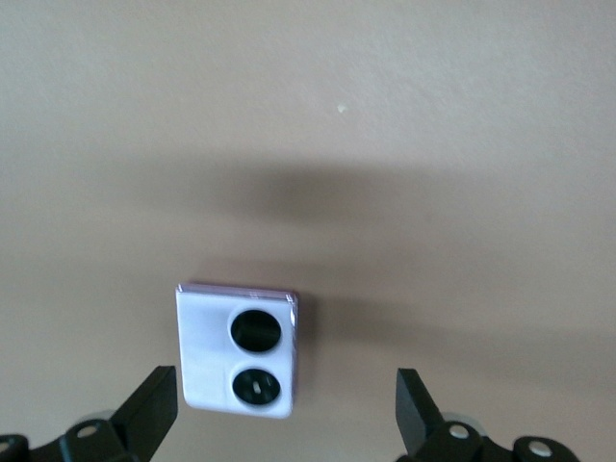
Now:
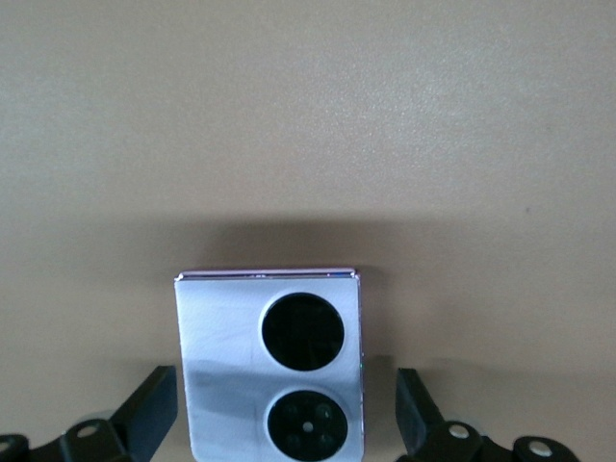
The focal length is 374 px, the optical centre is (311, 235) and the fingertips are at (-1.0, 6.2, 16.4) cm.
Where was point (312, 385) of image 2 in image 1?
[260, 364]
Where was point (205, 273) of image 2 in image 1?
[196, 288]
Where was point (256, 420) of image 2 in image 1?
[224, 381]
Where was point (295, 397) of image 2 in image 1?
[249, 370]
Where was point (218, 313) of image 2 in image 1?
[203, 316]
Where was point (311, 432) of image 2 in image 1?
[258, 391]
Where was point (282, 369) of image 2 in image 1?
[242, 353]
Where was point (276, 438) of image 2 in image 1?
[237, 393]
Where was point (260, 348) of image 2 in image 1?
[229, 339]
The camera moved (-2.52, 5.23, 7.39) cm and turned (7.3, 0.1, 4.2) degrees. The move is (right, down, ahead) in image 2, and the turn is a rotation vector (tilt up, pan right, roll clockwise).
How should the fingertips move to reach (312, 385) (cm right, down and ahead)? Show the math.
In image 1: (260, 364)
Lens distortion: small
Without the rotation = (260, 364) rotated by (-7.3, -0.1, -4.2) degrees = (268, 424)
Shift in x = 268 - 312 = -44 px
Pixels from centre = 268 - 311 = -43 px
Depth = (focal length · move right - pixels from centre · move ahead) / shift = (374 · (-2.52) - (-43) · 7.39) / (-44) = (-942.48 - (-317.77)) / (-44) = -624.71 / (-44) = 14.2 cm
Right of the camera = (x - centre x) · depth / focal length = (312 - 311) · 14.2 / 374 = 0.0 cm
Down from the camera = (y - centre y) · depth / focal length = (385 - 235) · 14.2 / 374 = 5.7 cm
Offset = (right, down, depth) - fingertips = (0.0, 5.7, 14.2) - (-1.0, 6.2, 16.4) = (1.0, -0.5, -2.2) cm
Between the fingers? yes
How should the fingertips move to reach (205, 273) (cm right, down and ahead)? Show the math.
In image 1: (196, 288)
Lens distortion: small
Without the rotation = (196, 288) rotated by (-7.3, -0.1, -4.2) degrees = (198, 346)
Shift in y = 346 - 273 = 73 px
Pixels from centre = 346 - 235 = 111 px
Depth = (focal length · move down - pixels from centre · move ahead) / shift = (374 · 5.23 - 111 · 7.39) / 73 = (1956.02 - 820.29) / 73 = 1135.73 / 73 = 15.6 cm
Right of the camera = (x - centre x) · depth / focal length = (205 - 311) · 15.6 / 374 = -4.4 cm
Down from the camera = (y - centre y) · depth / focal length = (273 - 235) · 15.6 / 374 = 1.6 cm
Offset = (right, down, depth) - fingertips = (-4.4, 1.6, 15.6) - (-1.0, 6.2, 16.4) = (-3.4, -4.6, -0.8) cm
Between the fingers? no
